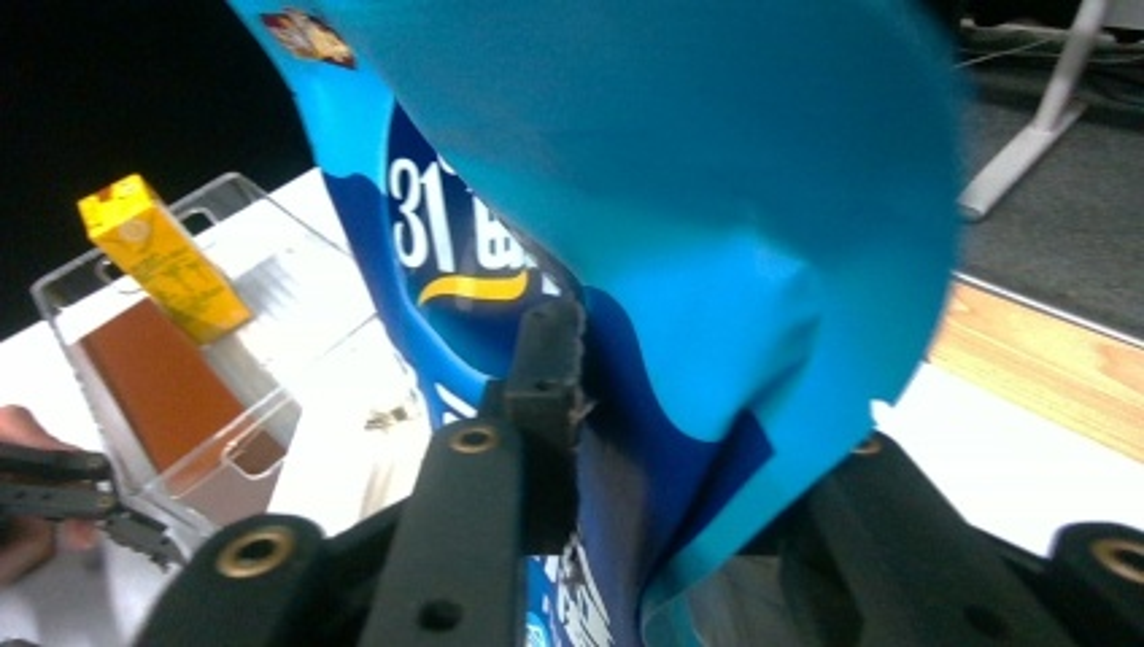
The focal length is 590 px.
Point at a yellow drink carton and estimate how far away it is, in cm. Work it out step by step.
Location: (136, 233)
Endpoints: (138, 281), (191, 238)
Span in pixels = sqrt((191 - 138)^2 + (281 - 238)^2) = 68 px
True span ≈ 4.3 cm
Depth = focal length * true span / span in pixels = 590 * 4.3 / 68 = 37.3 cm
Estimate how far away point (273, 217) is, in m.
0.556
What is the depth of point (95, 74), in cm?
94.1
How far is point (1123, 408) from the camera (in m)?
0.290
